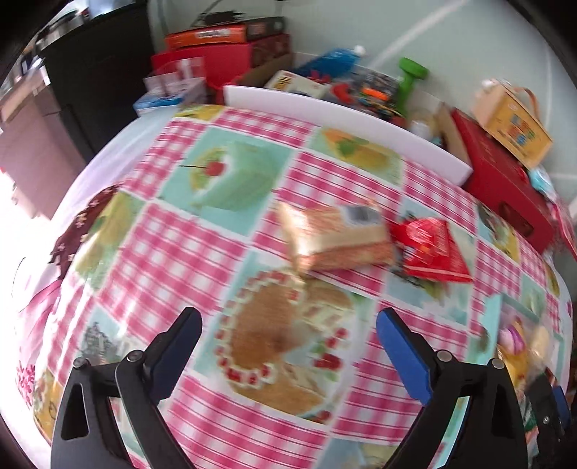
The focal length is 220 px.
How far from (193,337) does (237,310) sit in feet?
0.21

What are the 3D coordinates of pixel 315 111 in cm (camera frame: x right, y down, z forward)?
(3.8, -18.9, 26.3)

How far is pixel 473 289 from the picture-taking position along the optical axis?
0.18m

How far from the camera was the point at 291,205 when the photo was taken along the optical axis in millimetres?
204

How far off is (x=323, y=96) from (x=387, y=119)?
0.13 m

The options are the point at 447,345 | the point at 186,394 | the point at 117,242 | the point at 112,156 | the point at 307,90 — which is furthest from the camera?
the point at 307,90

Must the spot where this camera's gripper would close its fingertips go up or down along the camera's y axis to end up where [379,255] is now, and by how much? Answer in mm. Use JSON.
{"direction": "up", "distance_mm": 29}

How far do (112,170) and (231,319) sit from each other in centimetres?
26.4

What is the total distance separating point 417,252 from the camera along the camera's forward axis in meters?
0.15

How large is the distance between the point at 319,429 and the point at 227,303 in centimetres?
12.5

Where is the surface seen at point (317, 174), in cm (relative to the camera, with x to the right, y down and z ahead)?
(3.1, -7.6, 21.6)

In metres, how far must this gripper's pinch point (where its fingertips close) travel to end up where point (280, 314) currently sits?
0.04

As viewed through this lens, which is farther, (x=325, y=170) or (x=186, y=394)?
(x=325, y=170)

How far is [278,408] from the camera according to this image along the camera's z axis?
0.435ft

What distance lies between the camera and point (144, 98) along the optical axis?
0.33m

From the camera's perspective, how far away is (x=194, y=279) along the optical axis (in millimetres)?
172

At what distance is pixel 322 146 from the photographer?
0.751 feet

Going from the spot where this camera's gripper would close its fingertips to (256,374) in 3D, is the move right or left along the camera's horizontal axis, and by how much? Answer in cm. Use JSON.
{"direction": "left", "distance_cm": 2.3}

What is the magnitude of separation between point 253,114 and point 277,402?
31.2 centimetres

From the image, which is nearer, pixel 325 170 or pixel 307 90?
pixel 325 170

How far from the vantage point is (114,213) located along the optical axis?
0.19 m

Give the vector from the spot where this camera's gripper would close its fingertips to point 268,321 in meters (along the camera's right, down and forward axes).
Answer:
(-0.014, 0.021, 0.032)

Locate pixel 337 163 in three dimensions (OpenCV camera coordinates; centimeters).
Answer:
(5.4, -9.1, 22.2)

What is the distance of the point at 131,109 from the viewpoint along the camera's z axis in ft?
1.23

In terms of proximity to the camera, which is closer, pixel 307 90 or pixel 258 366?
pixel 258 366

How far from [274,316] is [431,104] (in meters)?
0.58

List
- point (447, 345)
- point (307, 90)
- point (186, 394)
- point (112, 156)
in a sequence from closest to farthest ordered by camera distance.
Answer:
point (186, 394), point (447, 345), point (112, 156), point (307, 90)
